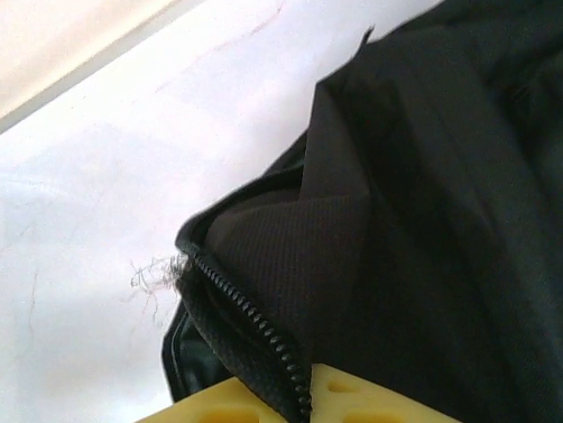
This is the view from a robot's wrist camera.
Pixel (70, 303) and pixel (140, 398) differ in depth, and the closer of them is pixel (140, 398).
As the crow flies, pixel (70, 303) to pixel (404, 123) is 46.6 cm.
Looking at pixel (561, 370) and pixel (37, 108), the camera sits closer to pixel (561, 370).
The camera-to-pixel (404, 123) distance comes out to 27.9 cm.
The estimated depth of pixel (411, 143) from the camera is 27.5 cm.
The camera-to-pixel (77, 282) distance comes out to 54.6 cm.
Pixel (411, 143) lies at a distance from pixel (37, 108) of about 56.1 cm.
